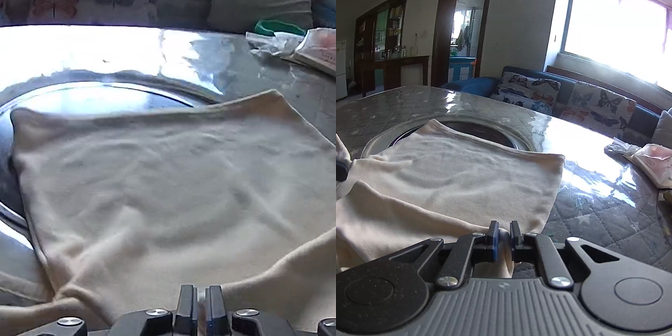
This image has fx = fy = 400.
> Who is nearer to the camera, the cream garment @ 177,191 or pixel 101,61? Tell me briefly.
The nearer one is the cream garment @ 177,191.
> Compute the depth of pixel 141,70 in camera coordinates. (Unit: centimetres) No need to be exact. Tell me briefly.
Looks like 48 cm.
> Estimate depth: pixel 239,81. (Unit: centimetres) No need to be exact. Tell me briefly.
It's 50 cm away.
